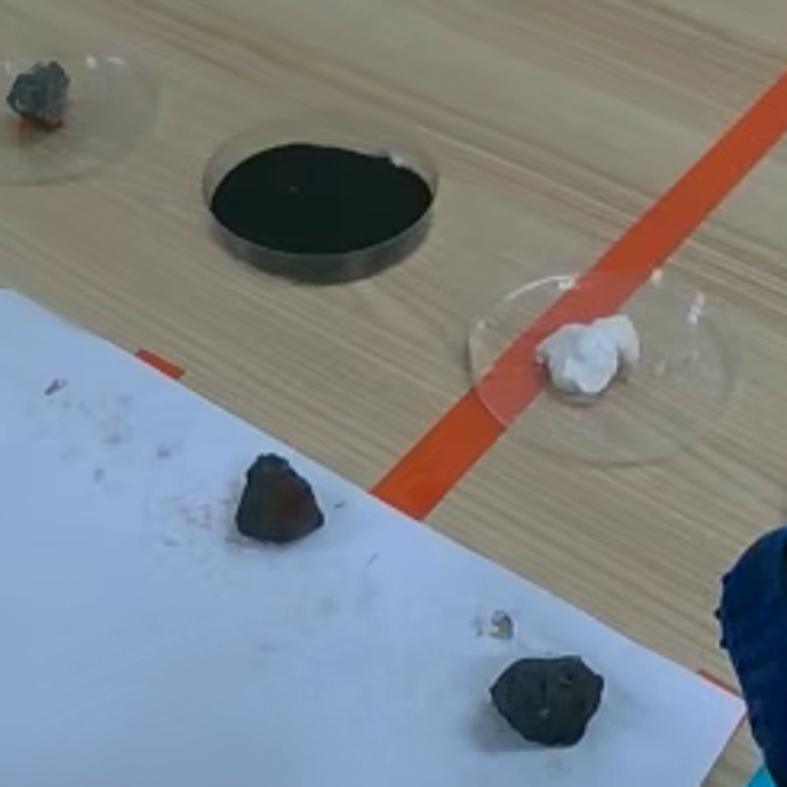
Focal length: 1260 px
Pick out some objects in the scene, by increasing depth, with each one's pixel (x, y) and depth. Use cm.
dark rock: [550, 701]; 34.0 cm
dark rock: [277, 505]; 38.0 cm
petri dish: [679, 387]; 43.3 cm
petri dish: [322, 197]; 48.7 cm
dark rock: [36, 94]; 49.9 cm

